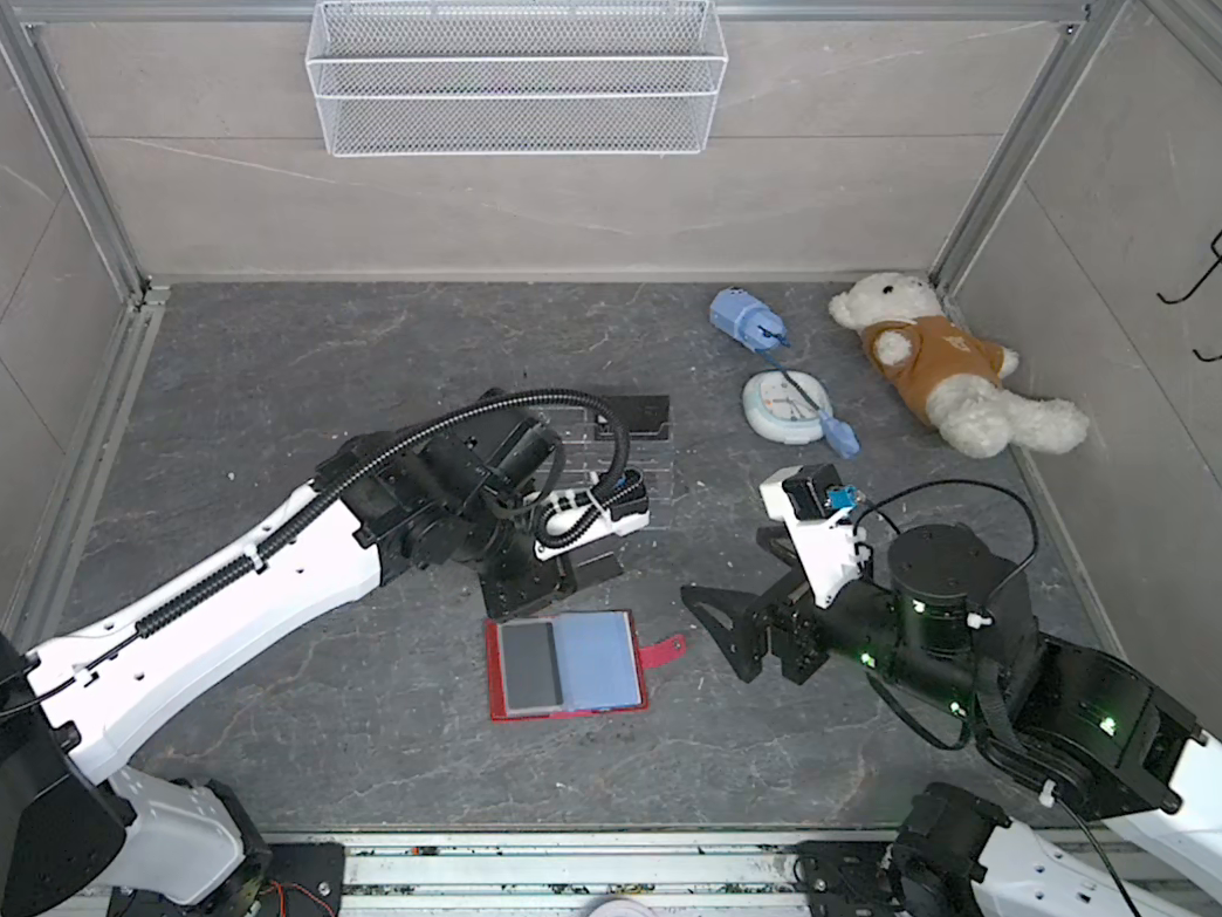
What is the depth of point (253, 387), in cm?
111.3
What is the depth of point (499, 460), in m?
0.56
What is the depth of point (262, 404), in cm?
109.5
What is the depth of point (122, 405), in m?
1.12
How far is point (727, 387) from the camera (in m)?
1.12
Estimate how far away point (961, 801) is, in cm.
67.4
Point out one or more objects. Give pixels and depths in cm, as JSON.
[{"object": "blue plastic bottle", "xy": [740, 313], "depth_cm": 111.5}]
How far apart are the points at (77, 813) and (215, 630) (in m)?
0.10
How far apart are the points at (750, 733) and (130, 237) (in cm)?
102.5
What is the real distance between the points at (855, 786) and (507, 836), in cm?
33.4
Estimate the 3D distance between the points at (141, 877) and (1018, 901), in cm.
60.5
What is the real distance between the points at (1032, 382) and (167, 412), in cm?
111.3
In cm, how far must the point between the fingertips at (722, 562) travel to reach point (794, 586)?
9.5
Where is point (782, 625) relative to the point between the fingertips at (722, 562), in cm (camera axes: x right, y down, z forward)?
1.5, 1.9, -10.1
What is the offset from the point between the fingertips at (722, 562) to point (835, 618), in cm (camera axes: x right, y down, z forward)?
5.1, 1.4, -10.2
